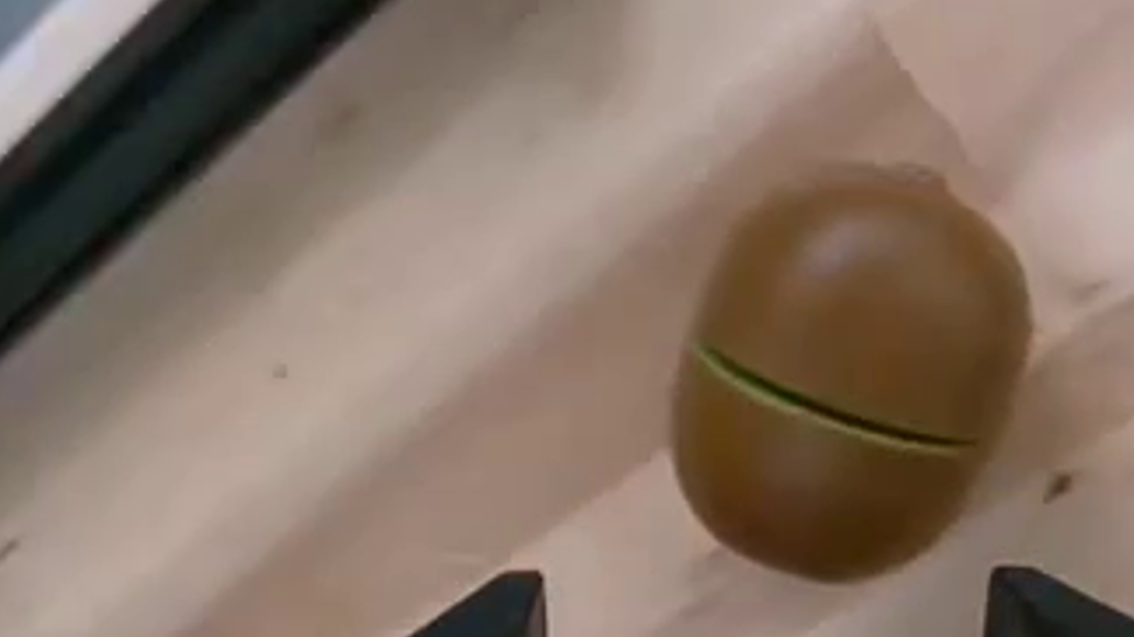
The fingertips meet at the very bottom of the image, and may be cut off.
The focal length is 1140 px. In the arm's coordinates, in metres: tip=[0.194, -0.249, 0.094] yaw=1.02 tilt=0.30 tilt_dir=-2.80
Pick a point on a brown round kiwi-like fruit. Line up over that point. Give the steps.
Brown round kiwi-like fruit: pixel (866, 313)
Spot straight below the gripper: (840, 484)
Offset right in the image ≈ 0.002 m
Offset up in the image ≈ 0.025 m
Image right, in the arm's axes = (cos(yaw), sin(yaw)) = (cos(1.02), sin(1.02)) = (0.523, 0.852)
Image up, in the arm's axes = (-sin(yaw), cos(yaw)) = (-0.852, 0.523)
Move = offset right × image right + offset up × image up = 0.002 × (0.523, 0.852) + 0.025 × (-0.852, 0.523) = (-0.020, 0.015) m
Goal = tip + move = (0.194, -0.249) + (-0.020, 0.015) = (0.174, -0.234) m
Length of the move = √((-0.020)² + 0.015²) = 0.025 m
Lined up to begin with (within 0.02 m)? 0.025 ≥ 0.02, so no
